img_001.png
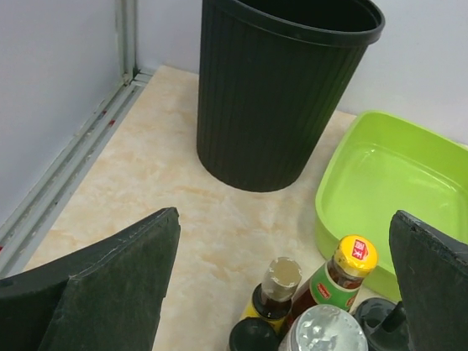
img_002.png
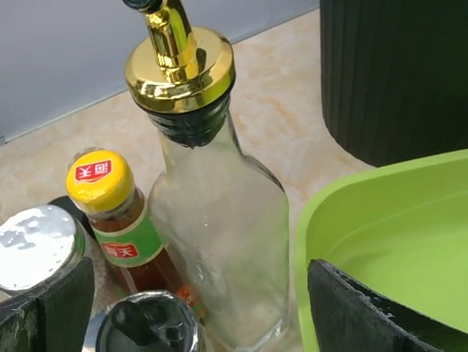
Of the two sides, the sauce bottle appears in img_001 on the right.
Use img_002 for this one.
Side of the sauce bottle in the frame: left.
